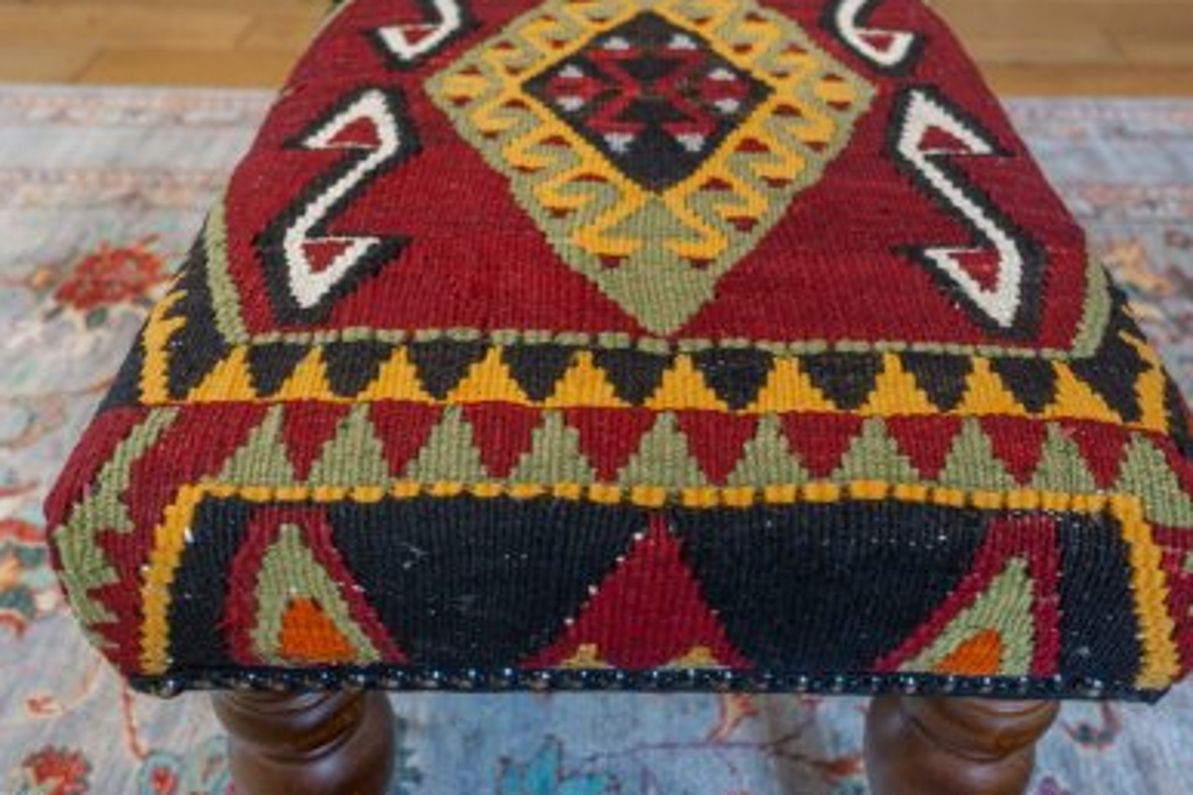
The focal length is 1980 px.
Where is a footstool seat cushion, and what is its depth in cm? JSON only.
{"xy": [642, 358], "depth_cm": 70.5}
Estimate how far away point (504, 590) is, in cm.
68.0
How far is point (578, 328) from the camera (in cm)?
71.4
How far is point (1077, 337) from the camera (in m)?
0.725
